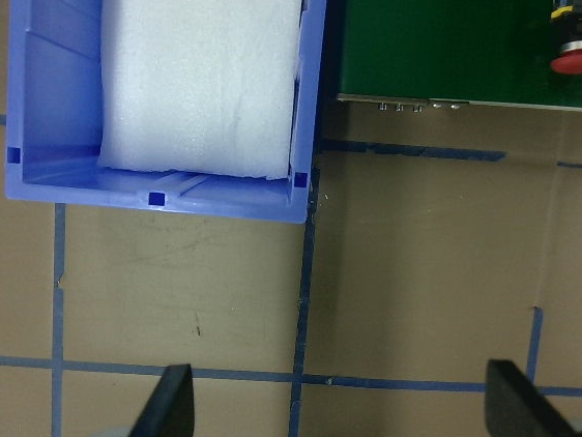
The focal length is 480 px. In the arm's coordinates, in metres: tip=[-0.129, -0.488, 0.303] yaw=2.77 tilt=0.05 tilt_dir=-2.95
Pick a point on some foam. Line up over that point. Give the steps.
Foam: pixel (202, 24)
Spot straight below the gripper: (300, 233)
Error right in the picture ≈ -0.082 m
Error up in the picture ≈ 0.189 m
Picture right, in the arm's axes = (cos(yaw), sin(yaw)) = (cos(2.77), sin(2.77)) = (-0.932, 0.363)
Picture up, in the arm's axes = (-sin(yaw), cos(yaw)) = (-0.363, -0.932)
Move = error right × picture right + error up × picture up = -0.082 × (-0.932, 0.363) + 0.189 × (-0.363, -0.932) = (0.008, -0.206) m
Target = tip + move = (-0.129, -0.488) + (0.008, -0.206) = (-0.121, -0.694) m
Distance to move = √(0.008² + (-0.206)²) = 0.206 m
Lined up already (within 0.02 m)? 0.206 ≥ 0.02, so no
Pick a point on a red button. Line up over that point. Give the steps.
Red button: pixel (575, 62)
Spot straight below the gripper: (300, 233)
Error right in the picture ≈ 0.211 m
Error up in the picture ≈ 0.141 m
Picture right, in the arm's axes = (cos(yaw), sin(yaw)) = (cos(2.77), sin(2.77)) = (-0.932, 0.363)
Picture up, in the arm's axes = (-sin(yaw), cos(yaw)) = (-0.363, -0.932)
Move = error right × picture right + error up × picture up = 0.211 × (-0.932, 0.363) + 0.141 × (-0.363, -0.932) = (-0.248, -0.055) m
Target = tip + move = (-0.129, -0.488) + (-0.248, -0.055) = (-0.377, -0.543) m
Distance to move = √((-0.248)² + (-0.055)²) = 0.254 m
Lined up already (within 0.02 m)? 0.254 ≥ 0.02, so no
